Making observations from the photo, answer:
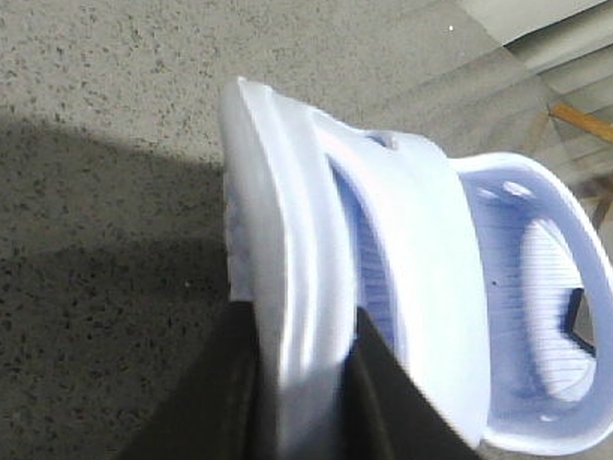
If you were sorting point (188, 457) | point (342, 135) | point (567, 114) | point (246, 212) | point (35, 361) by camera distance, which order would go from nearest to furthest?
point (188, 457), point (246, 212), point (342, 135), point (35, 361), point (567, 114)

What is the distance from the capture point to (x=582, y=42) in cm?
90.7

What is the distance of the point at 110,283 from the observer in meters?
0.246

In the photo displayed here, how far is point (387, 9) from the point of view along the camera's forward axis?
0.567 m

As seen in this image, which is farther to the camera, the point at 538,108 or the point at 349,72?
the point at 538,108

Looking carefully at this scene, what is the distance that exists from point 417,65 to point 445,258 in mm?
459

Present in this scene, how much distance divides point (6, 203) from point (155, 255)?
0.200ft

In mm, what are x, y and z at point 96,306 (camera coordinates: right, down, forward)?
(-67, 24, 239)

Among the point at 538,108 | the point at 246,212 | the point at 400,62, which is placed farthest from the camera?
the point at 538,108

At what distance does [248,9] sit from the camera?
380 mm

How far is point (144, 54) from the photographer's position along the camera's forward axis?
11.66 inches

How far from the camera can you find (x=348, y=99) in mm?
454

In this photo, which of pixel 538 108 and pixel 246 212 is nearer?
pixel 246 212

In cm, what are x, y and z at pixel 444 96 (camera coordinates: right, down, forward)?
(11.7, -11.3, 62.2)

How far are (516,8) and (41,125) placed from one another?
671mm

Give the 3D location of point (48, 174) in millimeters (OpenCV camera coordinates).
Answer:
(-83, -18, 237)

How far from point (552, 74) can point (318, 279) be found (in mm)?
979

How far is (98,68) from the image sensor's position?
27.1 centimetres

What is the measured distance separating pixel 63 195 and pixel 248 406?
170 mm

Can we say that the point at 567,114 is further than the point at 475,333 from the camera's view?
Yes

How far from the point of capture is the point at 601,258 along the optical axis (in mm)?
235

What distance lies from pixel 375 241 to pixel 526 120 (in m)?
0.760

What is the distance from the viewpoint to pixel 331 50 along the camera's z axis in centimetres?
45.7
